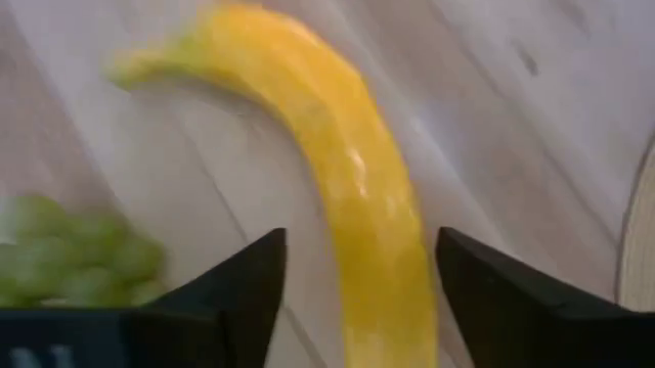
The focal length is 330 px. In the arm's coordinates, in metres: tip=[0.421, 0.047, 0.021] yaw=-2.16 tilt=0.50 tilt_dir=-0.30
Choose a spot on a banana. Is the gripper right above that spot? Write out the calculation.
Banana: pixel (353, 205)
Going straight down, the gripper lands at: (362, 241)
Gap right in the picture ≈ -0.003 m
Gap up in the picture ≈ 0.011 m
Picture right, in the arm's axes = (cos(yaw), sin(yaw)) = (cos(-2.16), sin(-2.16)) = (-0.556, -0.831)
Picture up, in the arm's axes = (-sin(yaw), cos(yaw)) = (0.831, -0.556)
Move = gap right × picture right + gap up × picture up = -0.003 × (-0.556, -0.831) + 0.011 × (0.831, -0.556) = (0.011, -0.004) m
Goal = tip + move = (0.421, 0.047) + (0.011, -0.004) = (0.432, 0.043) m
Distance to move = √(0.011² + (-0.004)²) = 0.012 m
Lined up (within 0.02 m)? 0.012 < 0.02, so yes
